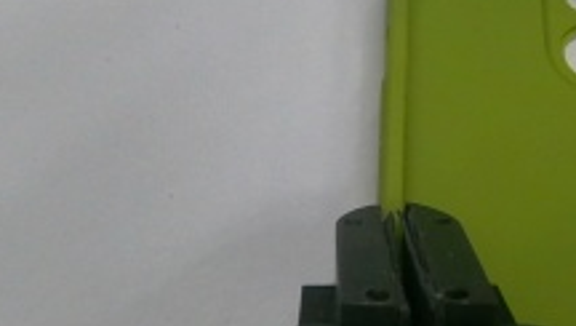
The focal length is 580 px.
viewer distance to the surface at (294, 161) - 13cm
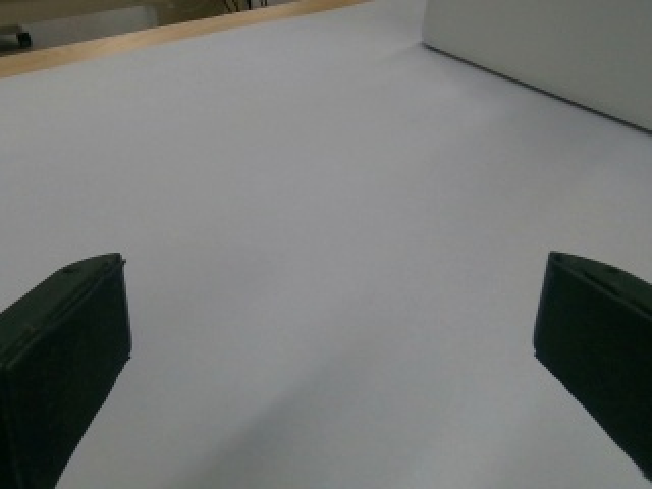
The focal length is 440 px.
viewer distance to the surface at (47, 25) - 179cm
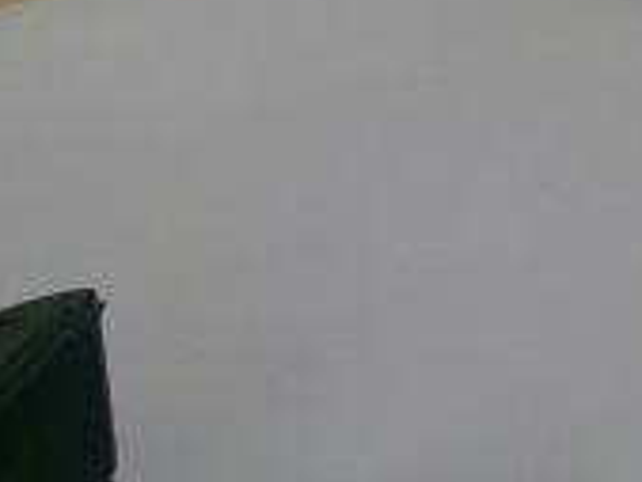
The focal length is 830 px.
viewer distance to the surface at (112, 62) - 35cm
